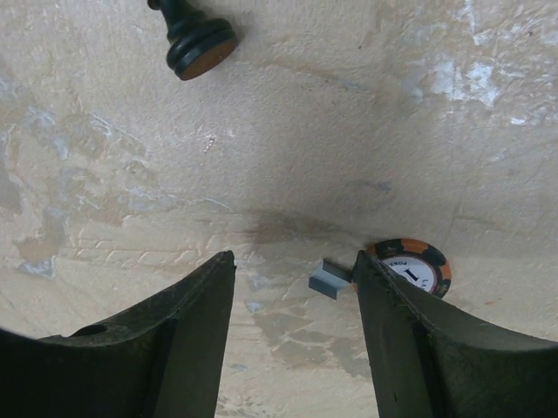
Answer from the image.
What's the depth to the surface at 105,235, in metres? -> 0.173
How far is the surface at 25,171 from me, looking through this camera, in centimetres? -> 16.0
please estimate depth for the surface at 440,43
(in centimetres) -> 10.6
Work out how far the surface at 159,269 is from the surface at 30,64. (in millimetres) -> 95
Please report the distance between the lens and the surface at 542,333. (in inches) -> 6.3
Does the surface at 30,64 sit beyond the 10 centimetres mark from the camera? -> Yes.
